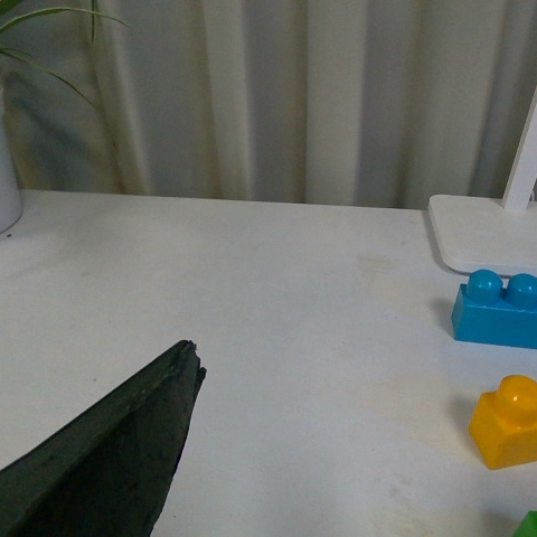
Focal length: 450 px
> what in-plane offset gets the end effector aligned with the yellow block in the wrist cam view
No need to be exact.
right by 4 inches, then down by 5 inches
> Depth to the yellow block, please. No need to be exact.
10 inches
